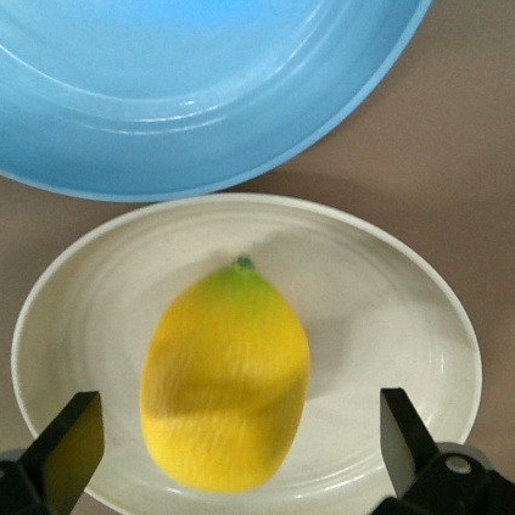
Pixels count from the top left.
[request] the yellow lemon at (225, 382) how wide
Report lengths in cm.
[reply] around 6.3 cm
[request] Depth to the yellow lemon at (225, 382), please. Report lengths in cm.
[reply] around 16.2 cm
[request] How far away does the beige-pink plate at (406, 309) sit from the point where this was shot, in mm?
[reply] around 189 mm
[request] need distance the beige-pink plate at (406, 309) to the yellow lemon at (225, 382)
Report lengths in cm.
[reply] around 7.7 cm
